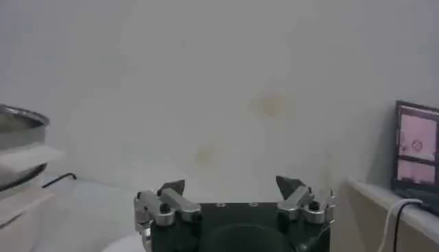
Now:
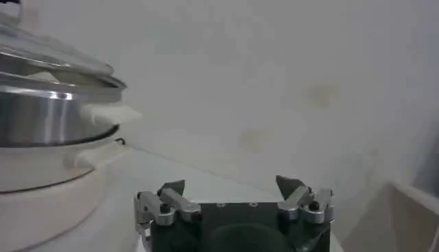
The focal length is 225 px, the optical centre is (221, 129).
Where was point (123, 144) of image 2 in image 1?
[74, 178]
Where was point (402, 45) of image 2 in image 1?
[335, 52]
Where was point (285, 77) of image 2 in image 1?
[231, 92]
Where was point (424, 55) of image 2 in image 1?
[355, 59]
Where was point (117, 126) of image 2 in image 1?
[43, 166]
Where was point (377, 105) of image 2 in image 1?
[322, 109]
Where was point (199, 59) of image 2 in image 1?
[145, 83]
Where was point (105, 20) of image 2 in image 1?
[42, 51]
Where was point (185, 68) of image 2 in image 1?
[131, 92]
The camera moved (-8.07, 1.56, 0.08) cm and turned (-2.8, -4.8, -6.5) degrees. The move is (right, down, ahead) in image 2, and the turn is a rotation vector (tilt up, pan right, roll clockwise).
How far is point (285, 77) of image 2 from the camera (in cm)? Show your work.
Same point in image 1: (231, 92)
Lens distortion: small
Without the rotation = (231, 92) rotated by (2.8, 4.8, 6.5) degrees = (255, 83)
Parallax in x = 255 − 285 = -30 px
Pixels from centre = 255 − 221 = 34 px
Depth = (focal length × move right − pixels from centre × move ahead) / parallax = (225 × (-8.07) − 34 × 0.08) / (-30) = (-1815.75 − 2.72) / (-30) = -1818.47 / (-30) = 60.6 cm
